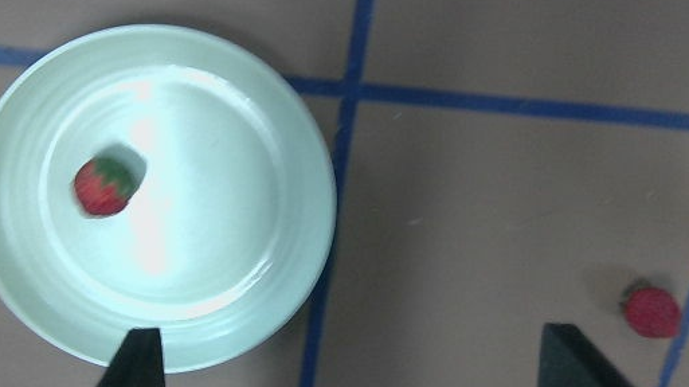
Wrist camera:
[request] How far is the plate at (211, 257) from my fingertips, in centimetres?
[reply] 22.3 cm
[request] What's the distance between the gripper's fingertips and the dark-red strawberry at (104, 184), in centimetres?
[reply] 21.0 cm
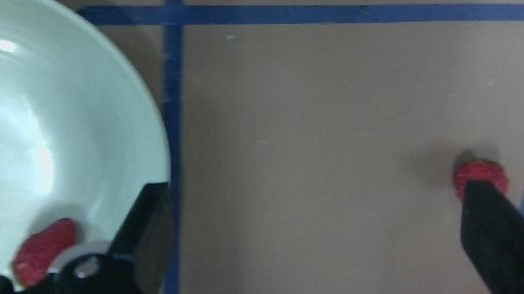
[request] How far is the plate at (51, 129) from my fingertips, in centimetres?
[reply] 14.8 cm
[request] What's the distance between the gripper's fingertips and the dark-red strawberry at (35, 255), in centimetres?
[reply] 15.8 cm
